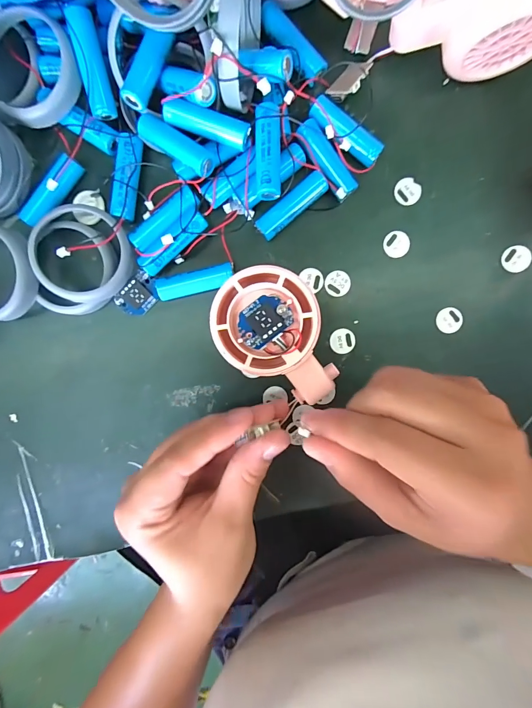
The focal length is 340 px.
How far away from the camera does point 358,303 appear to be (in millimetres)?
223

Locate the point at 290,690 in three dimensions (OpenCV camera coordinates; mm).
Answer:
(12, 161, 161)

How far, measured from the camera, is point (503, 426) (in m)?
0.128

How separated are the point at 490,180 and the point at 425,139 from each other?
49 mm

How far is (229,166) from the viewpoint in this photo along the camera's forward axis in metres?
0.199

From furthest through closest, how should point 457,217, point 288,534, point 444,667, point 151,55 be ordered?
point 288,534
point 457,217
point 151,55
point 444,667

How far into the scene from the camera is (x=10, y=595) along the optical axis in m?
0.645

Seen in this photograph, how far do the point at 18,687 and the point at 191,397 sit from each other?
1.598m

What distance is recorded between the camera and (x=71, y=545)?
23.7 cm

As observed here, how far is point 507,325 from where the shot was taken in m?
0.221

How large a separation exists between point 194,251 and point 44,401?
0.145m

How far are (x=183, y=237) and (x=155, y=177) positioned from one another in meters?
0.047

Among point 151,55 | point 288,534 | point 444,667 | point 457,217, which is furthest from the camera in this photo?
point 288,534

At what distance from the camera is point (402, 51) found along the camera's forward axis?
19.9 cm

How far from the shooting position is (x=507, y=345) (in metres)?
0.222

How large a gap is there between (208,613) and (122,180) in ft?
0.819

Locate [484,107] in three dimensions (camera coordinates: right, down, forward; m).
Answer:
(0.136, -0.154, 0.211)

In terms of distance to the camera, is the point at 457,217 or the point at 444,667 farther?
the point at 457,217

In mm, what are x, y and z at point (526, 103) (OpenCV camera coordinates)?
(162, -156, 211)

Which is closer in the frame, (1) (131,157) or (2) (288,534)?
(1) (131,157)

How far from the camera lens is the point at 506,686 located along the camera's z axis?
0.137 m

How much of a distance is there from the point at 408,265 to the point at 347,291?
0.043 meters

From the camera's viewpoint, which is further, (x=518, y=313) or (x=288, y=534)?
(x=288, y=534)
